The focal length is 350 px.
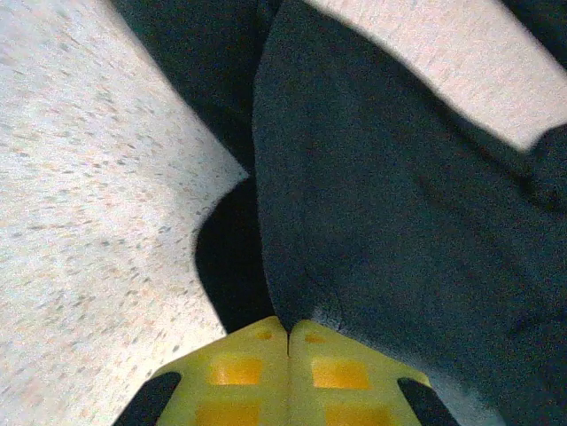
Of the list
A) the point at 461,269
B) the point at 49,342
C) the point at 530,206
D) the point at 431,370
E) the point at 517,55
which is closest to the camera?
the point at 49,342

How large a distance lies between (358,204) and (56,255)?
0.672ft

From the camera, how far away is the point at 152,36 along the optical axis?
21.3 cm

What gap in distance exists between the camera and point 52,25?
18.9cm

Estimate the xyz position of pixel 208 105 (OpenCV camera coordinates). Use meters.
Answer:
(-0.049, -0.070, 0.226)

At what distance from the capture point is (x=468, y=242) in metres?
0.340

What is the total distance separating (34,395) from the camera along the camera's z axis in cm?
17.0

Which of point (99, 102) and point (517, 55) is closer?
point (99, 102)

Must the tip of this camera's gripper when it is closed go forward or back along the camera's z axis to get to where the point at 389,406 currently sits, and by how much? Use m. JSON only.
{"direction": "back", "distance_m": 0.037}

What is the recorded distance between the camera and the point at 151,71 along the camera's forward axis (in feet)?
0.693

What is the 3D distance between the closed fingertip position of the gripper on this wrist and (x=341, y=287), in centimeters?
17.3

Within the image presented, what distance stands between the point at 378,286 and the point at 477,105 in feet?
0.770

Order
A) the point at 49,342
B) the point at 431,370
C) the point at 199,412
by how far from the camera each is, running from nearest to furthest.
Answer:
the point at 199,412 → the point at 49,342 → the point at 431,370

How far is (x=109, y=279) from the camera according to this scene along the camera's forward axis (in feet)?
0.624

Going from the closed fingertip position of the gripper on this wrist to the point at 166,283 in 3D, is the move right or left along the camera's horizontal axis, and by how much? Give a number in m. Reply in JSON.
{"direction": "left", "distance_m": 0.070}

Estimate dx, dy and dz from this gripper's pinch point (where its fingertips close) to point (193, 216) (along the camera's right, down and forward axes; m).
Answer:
(-0.057, -0.032, 0.122)

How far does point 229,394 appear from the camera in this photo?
0.199 ft

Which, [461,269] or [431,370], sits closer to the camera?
[431,370]

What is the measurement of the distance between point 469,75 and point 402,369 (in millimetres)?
388

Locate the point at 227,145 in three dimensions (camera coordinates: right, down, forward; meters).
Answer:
(-0.037, -0.045, 0.230)

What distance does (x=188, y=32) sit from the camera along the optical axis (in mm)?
223

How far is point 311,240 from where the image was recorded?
0.246 m

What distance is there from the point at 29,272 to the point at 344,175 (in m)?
0.210

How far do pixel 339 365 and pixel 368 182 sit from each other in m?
0.227

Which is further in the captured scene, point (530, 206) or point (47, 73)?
point (530, 206)

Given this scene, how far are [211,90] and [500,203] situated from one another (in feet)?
1.050

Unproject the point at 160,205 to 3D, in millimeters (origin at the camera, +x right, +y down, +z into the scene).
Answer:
(-74, -4, 206)
